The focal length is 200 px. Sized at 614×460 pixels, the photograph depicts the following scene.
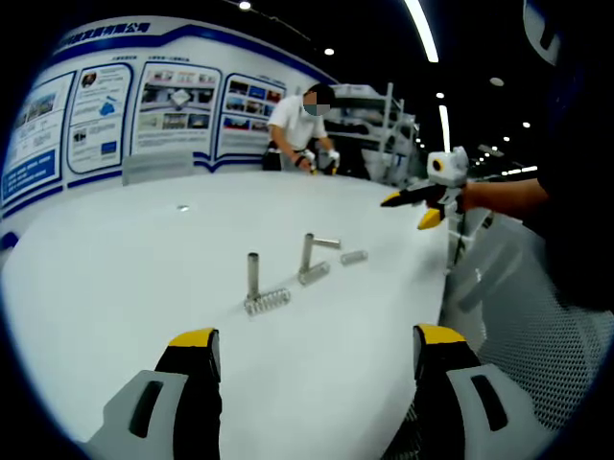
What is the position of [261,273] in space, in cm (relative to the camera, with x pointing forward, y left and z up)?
(27.2, 6.9, -5.3)

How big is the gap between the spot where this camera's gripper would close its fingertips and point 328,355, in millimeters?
75

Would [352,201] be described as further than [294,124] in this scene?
No

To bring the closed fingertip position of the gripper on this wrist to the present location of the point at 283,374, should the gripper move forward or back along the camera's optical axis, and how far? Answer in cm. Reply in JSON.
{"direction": "forward", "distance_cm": 2.5}

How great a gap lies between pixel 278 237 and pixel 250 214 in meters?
0.142

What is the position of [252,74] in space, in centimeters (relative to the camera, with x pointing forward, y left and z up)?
(184.0, 72.3, 198.4)

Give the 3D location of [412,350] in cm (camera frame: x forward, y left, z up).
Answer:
(17.4, -10.8, -12.3)

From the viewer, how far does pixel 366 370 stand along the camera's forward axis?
152 mm

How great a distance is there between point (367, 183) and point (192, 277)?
156.0 centimetres

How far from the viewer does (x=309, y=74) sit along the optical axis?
2462 millimetres

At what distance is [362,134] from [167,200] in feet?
7.571

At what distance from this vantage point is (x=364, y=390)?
0.131m

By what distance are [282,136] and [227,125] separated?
117.2 cm

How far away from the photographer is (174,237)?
31.6 centimetres

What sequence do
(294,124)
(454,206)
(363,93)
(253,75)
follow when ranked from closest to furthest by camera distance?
1. (454,206)
2. (294,124)
3. (253,75)
4. (363,93)

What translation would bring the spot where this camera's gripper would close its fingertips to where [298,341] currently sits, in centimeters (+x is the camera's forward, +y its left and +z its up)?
(6.2, 1.6, -4.4)

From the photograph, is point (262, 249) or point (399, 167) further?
point (399, 167)

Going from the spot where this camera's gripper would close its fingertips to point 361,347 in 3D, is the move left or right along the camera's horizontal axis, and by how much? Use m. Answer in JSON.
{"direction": "right", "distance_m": 0.046}

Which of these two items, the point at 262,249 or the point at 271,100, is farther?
the point at 271,100

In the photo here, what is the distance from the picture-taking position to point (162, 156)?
78.9cm

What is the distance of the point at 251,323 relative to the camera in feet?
0.617

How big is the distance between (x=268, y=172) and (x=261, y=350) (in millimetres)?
1223

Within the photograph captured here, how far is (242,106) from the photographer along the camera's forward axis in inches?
78.37

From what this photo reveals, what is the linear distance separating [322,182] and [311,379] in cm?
110.9

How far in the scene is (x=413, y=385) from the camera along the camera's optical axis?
0.132 m

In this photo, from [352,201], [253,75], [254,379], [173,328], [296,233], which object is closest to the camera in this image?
[254,379]

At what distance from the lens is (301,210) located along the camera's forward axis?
1.896ft
